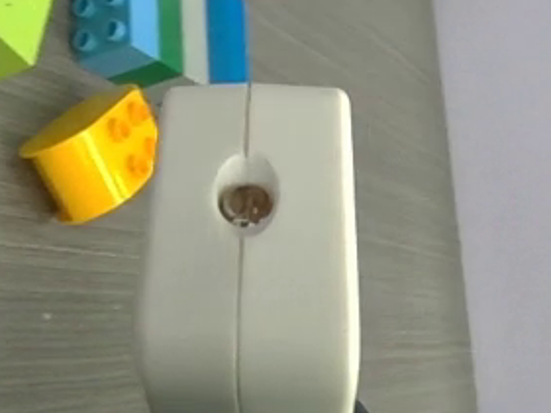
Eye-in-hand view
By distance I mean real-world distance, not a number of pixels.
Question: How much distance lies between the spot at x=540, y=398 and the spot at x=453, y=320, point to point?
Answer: My estimate is 0.117 metres.

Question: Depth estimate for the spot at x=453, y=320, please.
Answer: Maybe 0.800 metres.

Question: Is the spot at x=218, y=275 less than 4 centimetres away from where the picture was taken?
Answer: No

